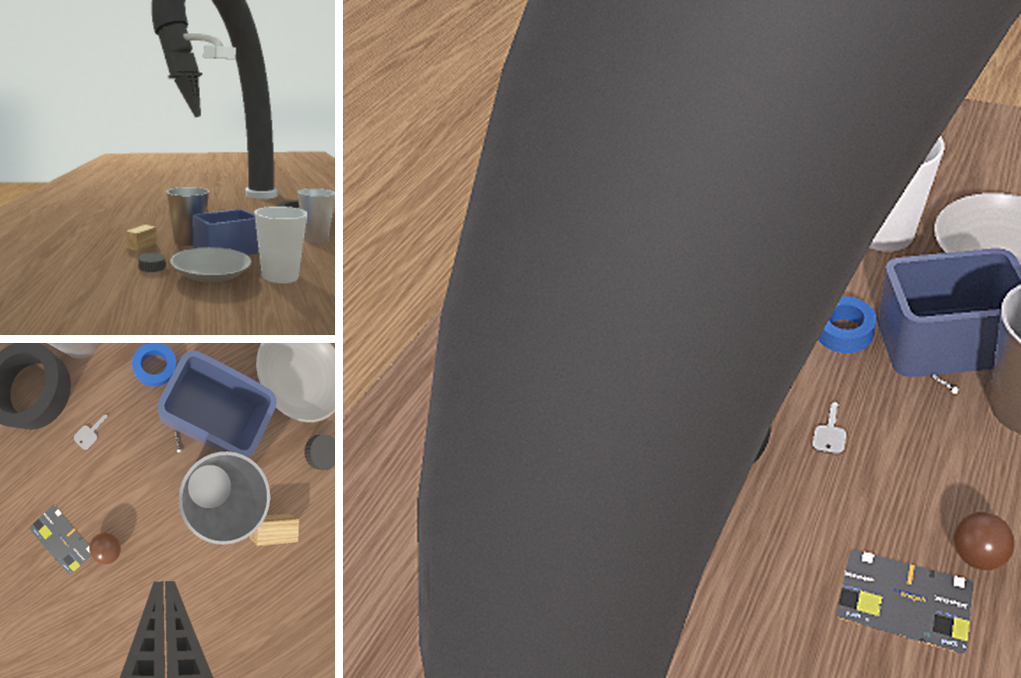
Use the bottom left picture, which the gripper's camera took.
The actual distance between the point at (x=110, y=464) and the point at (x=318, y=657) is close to 0.466 meters.
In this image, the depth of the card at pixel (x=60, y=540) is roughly 0.372 meters.
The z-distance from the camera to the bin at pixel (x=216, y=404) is 0.337 meters.
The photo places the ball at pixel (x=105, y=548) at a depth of 0.335 meters.
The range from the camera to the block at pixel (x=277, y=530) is 0.335 meters.
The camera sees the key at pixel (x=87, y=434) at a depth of 0.344 meters.
